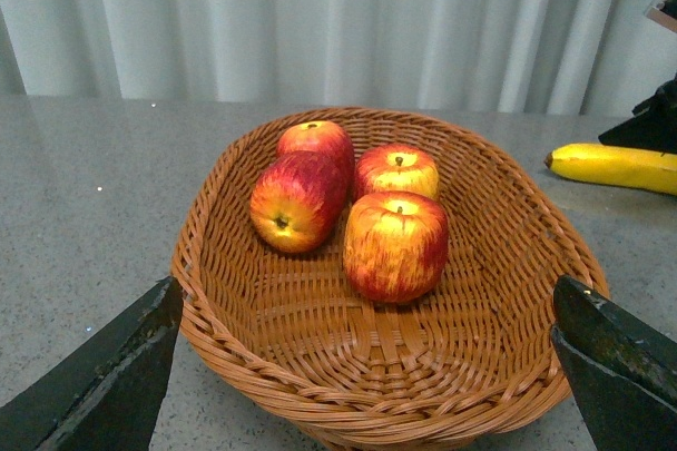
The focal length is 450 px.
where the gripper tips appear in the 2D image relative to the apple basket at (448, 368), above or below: above
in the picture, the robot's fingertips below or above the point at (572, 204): below
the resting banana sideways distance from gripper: 10 inches to the right
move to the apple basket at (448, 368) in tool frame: 2 inches to the right, then 5 inches down, then 3 inches forward
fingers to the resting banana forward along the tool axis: 13 inches
